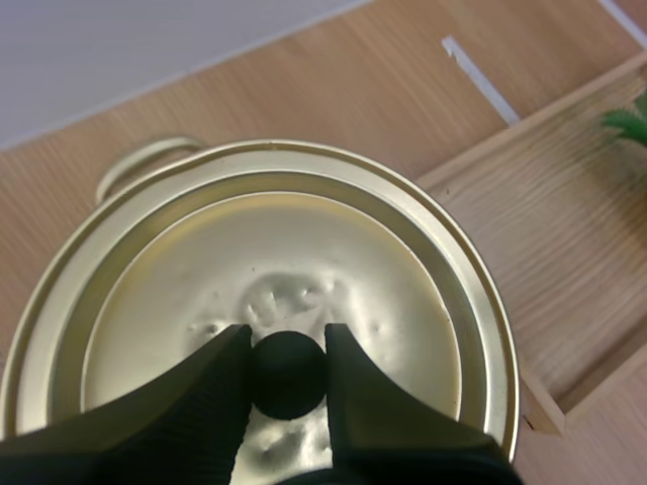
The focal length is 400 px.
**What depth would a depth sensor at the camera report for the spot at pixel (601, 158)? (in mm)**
around 283 mm

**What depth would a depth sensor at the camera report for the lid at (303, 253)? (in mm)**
around 161 mm

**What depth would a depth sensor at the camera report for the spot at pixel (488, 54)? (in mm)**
around 310 mm

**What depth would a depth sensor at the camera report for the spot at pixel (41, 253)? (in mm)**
around 219 mm

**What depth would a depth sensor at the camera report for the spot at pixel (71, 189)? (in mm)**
around 233 mm

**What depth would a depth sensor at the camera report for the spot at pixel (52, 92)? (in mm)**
around 249 mm

